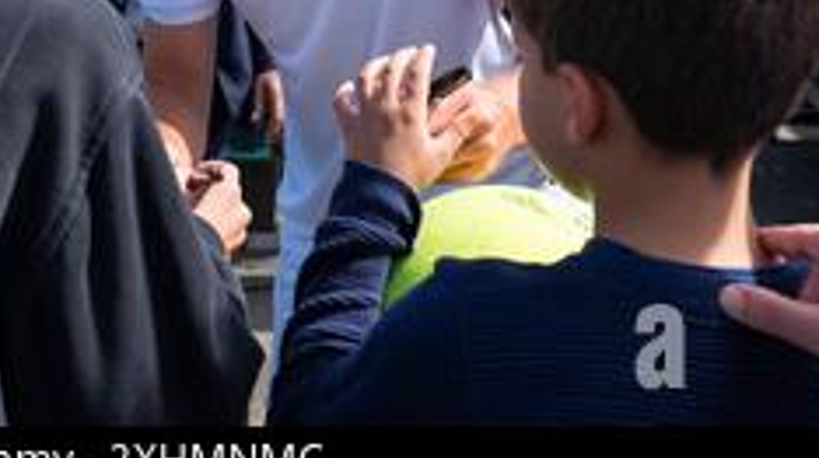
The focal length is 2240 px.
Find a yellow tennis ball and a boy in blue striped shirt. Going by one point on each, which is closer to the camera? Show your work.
Yellow tennis ball: pixel (491, 229), depth ~ 194.2 cm
Boy in blue striped shirt: pixel (614, 127), depth ~ 172.4 cm
Depths: 172.4 < 194.2
Closer to the camera: boy in blue striped shirt
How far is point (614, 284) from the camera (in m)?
1.673
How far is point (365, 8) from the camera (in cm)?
236.3
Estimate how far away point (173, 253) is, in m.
1.615
